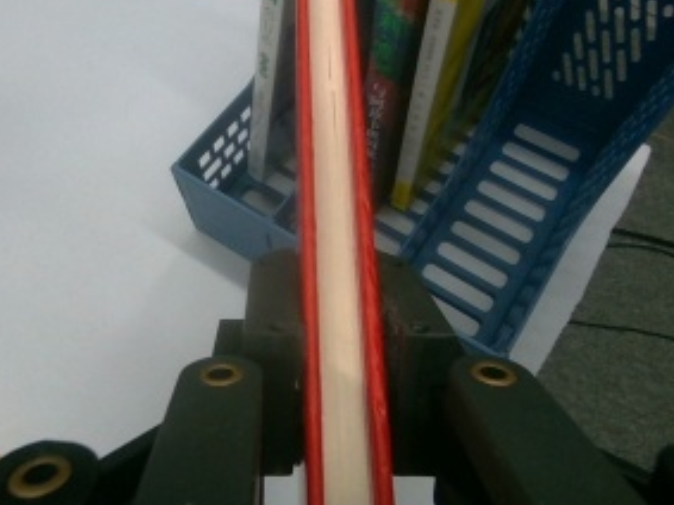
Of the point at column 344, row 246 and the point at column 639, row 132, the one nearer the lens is the point at column 344, row 246.
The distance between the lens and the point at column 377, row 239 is 434 millimeters.
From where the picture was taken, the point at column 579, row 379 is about 1053 millimeters away.
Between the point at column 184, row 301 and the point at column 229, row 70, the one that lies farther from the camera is the point at column 229, row 70.
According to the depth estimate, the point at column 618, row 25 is 385 millimeters from the camera.
